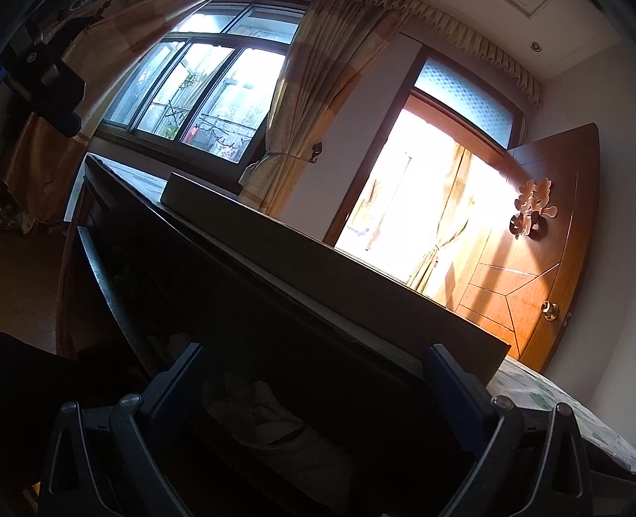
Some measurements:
Find the depth of the spot at (326, 80). Answer: roughly 117 centimeters
How far does the camera sit from the spot at (489, 152)? Answer: roughly 134 centimeters
When you look at this picture and think about how far things are from the camera, which would you say is nearer, the spot at (381, 57) or the spot at (451, 150)? Answer: the spot at (381, 57)
